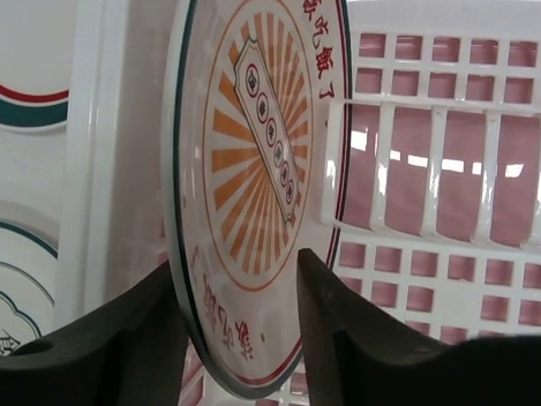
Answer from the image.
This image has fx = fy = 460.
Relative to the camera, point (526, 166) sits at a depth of 24.6 cm.
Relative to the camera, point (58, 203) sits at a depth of 29.8 cm.
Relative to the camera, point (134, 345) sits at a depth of 7.9 cm.
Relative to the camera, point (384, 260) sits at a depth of 25.7 cm.
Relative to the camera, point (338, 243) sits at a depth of 26.0 cm.
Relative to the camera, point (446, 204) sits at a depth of 25.2 cm.
